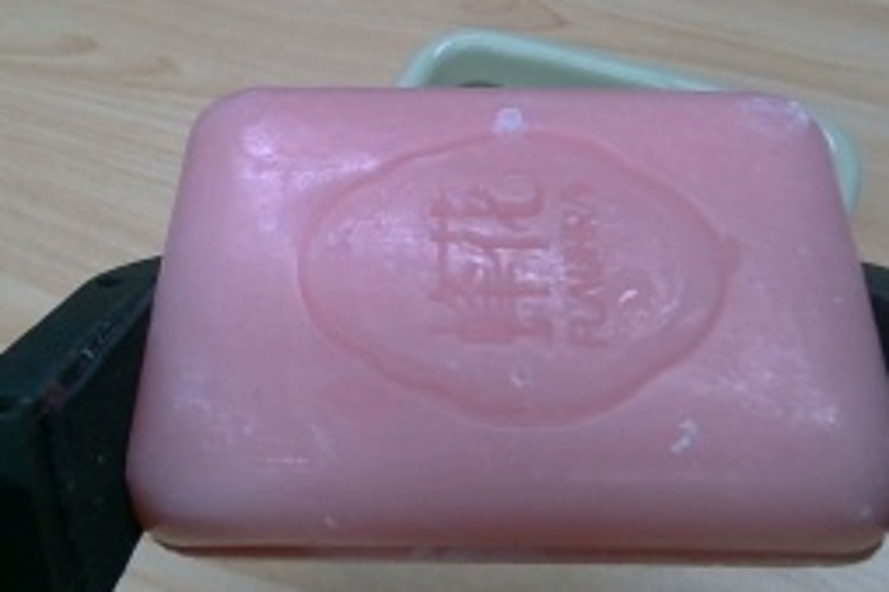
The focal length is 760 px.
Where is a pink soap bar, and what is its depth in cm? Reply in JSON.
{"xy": [516, 348], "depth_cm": 7.4}
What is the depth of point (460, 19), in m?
0.27
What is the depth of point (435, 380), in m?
0.07
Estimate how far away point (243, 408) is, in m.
0.07
